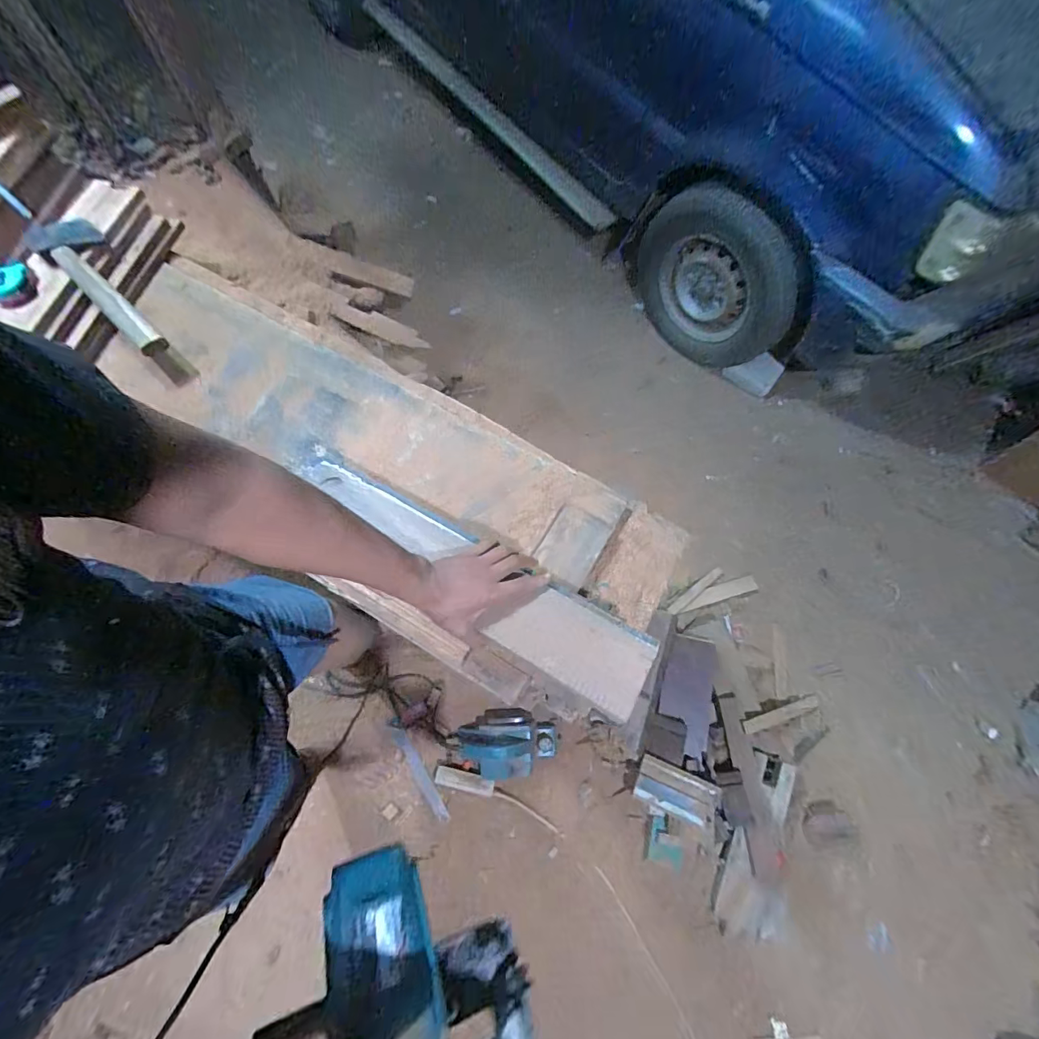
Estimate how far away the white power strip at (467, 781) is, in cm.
122.8
